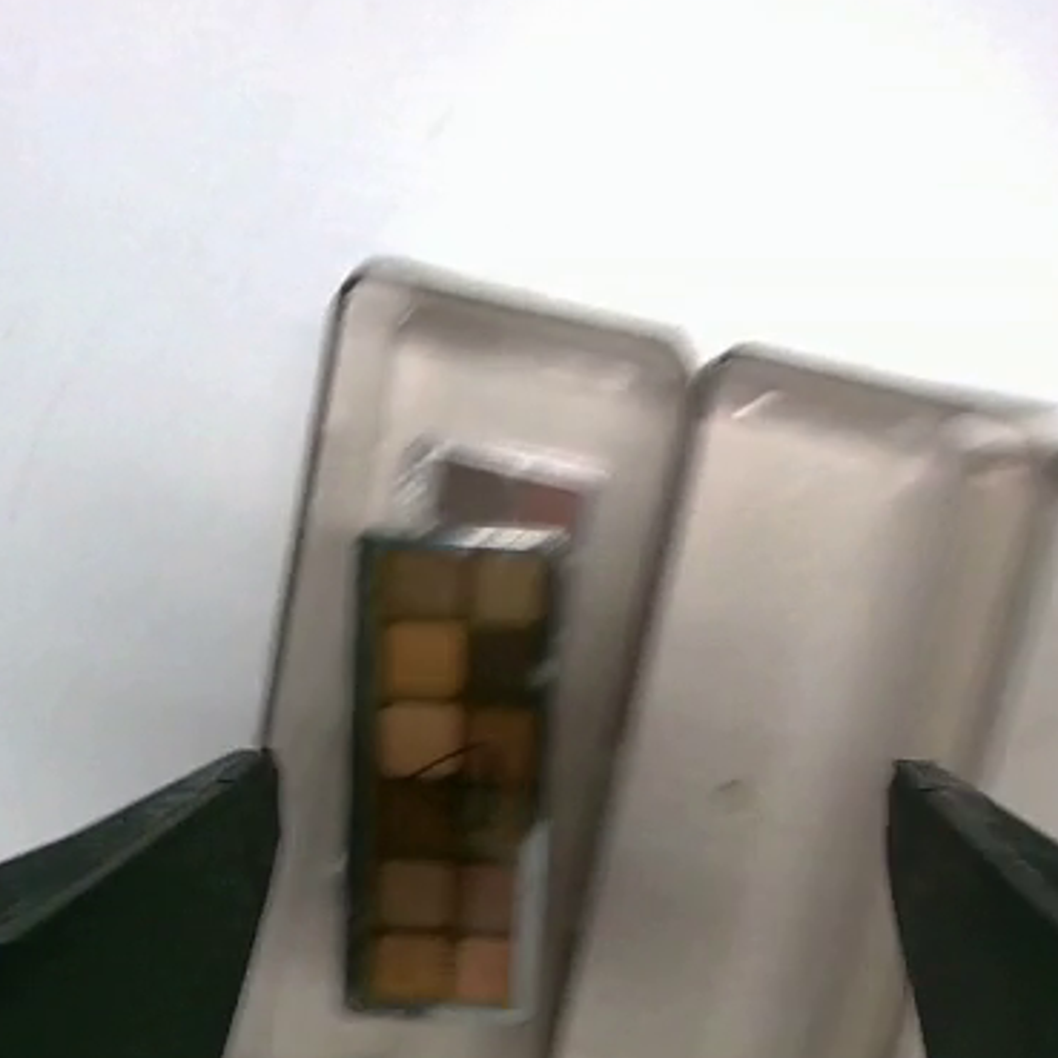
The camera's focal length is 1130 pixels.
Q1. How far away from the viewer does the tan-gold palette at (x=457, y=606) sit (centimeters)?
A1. The camera is 28.4 cm from the tan-gold palette at (x=457, y=606).

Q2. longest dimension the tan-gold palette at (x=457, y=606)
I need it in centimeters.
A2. It's about 12.6 cm long.

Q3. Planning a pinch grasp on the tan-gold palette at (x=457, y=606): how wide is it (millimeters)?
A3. Maybe 49 mm.

